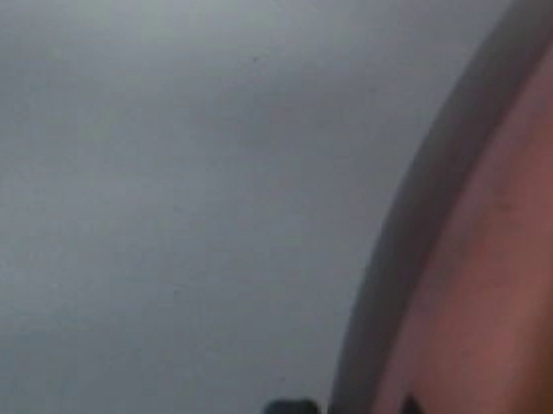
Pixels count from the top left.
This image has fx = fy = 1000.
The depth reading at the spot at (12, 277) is 0.236 m.
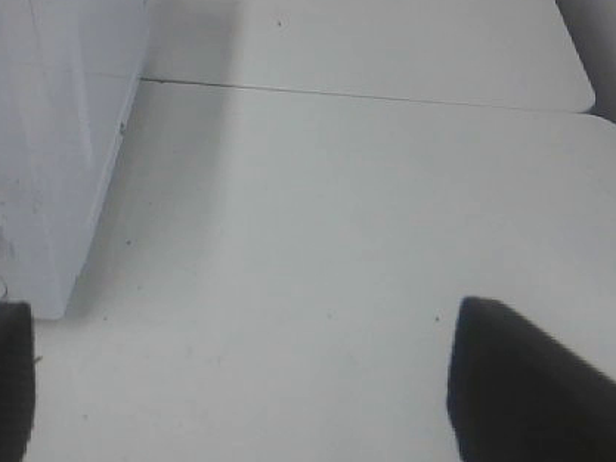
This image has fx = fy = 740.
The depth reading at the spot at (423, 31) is 0.687 m.
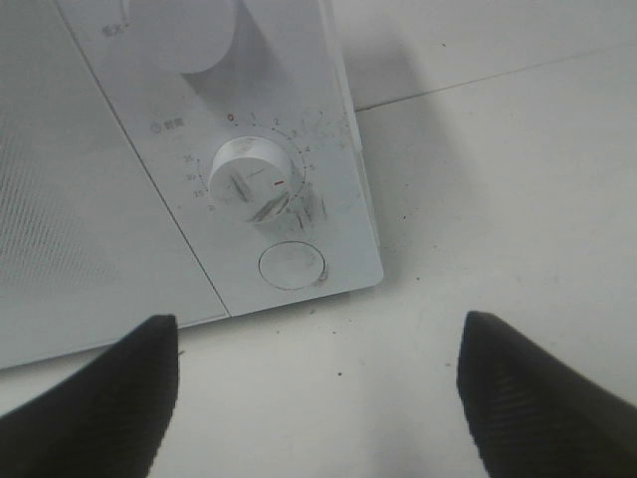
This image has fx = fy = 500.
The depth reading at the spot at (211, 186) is 0.218 m.
